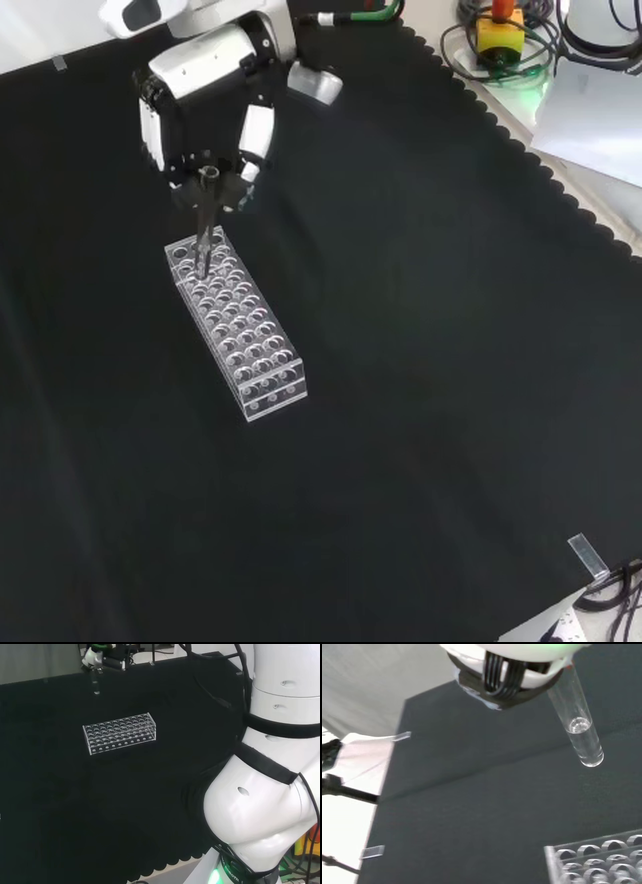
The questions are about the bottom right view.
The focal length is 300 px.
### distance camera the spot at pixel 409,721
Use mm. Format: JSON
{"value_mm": 758}

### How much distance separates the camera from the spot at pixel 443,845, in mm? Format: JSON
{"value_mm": 480}

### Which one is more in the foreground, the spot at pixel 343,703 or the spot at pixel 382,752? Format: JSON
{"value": "spot at pixel 343,703"}

